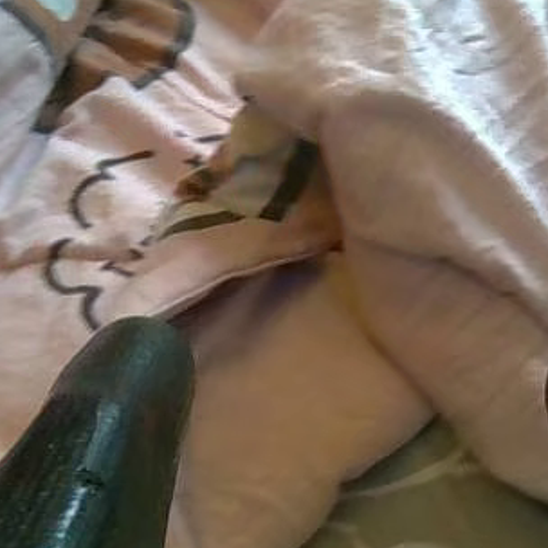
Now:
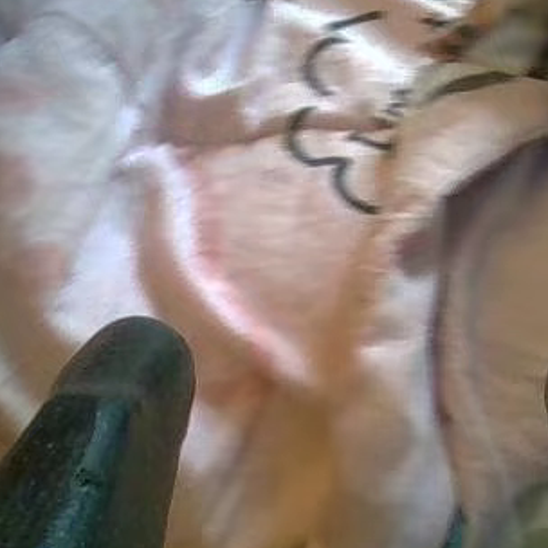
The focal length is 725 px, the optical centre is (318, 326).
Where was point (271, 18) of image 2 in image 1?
[48, 154]
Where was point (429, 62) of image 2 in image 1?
[174, 201]
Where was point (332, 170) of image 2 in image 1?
[82, 298]
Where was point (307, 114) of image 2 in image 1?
[65, 245]
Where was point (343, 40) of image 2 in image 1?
[109, 177]
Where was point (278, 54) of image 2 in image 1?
[48, 188]
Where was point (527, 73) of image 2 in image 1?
[258, 214]
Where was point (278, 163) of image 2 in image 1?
[33, 290]
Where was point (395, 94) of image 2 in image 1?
[150, 228]
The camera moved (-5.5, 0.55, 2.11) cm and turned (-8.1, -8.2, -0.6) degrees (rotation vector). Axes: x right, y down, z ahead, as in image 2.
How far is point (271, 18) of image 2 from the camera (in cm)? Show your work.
In image 1: (48, 154)
Lens distortion: small
Corrected for the turn = (48, 154) rotated by (8.1, 8.2, 0.6) degrees = (154, 49)
Parallax in x = 154 - 271 = -117 px
Pixels from centre = 154 - 318 = -164 px
Depth = (focal length * move right - pixels from centre * move ahead) / parallax = (725 * (-5.5) - (-164) * 2.11) / (-117) = (-3987.5 - (-346.04)) / (-117) = -3641.46 / (-117) = 31.1 cm
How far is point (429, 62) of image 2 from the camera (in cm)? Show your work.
In image 1: (174, 201)
Lens distortion: small
Corrected for the turn = (174, 201) rotated by (8.1, 8.2, 0.6) degrees = (278, 94)
Parallax in x = 278 - 429 = -151 px
Pixels from centre = 278 - 318 = -40 px
Depth = (focal length * move right - pixels from centre * move ahead) / parallax = (725 * (-5.5) - (-40) * 2.11) / (-151) = (-3987.5 - (-84.4)) / (-151) = -3903.1 / (-151) = 25.8 cm
